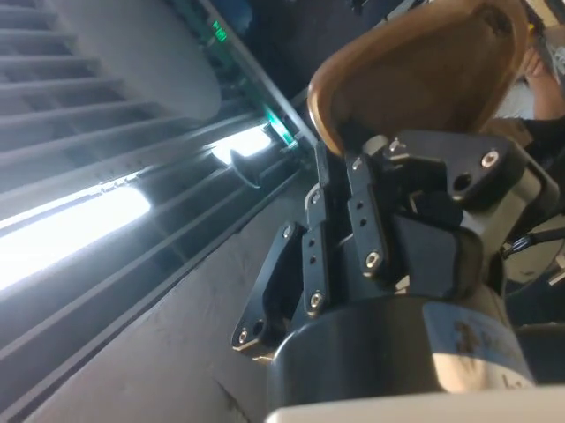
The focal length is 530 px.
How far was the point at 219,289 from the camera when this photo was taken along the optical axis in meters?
2.806

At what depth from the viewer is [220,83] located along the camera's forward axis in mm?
4586

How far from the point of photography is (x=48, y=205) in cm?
221.5

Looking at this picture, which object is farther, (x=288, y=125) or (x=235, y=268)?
(x=288, y=125)

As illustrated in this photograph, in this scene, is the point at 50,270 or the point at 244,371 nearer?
the point at 50,270

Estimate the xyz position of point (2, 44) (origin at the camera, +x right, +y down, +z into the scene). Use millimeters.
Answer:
(-1432, -898, 2744)

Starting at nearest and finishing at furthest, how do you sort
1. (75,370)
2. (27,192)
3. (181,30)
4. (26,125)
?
(75,370)
(27,192)
(26,125)
(181,30)

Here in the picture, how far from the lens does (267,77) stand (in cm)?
459.5

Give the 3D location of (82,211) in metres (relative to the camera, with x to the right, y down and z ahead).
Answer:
(-0.890, -0.044, 2.381)

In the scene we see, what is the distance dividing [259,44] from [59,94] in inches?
90.57

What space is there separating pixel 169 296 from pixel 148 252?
0.876 feet

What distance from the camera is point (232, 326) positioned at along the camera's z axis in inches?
106.79

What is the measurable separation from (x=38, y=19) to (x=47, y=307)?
1982 mm

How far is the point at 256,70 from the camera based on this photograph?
460.5 cm

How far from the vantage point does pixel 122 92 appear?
3.429 metres

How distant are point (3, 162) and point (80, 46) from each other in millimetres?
1366

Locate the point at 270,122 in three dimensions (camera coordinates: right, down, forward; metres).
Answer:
(-0.120, -0.870, 4.707)

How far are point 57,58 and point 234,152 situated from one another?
1236mm

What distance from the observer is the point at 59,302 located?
2.081m

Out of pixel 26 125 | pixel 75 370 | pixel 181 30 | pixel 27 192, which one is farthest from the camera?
pixel 181 30

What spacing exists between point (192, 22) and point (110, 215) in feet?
9.175

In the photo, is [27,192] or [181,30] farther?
[181,30]

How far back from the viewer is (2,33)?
2702mm
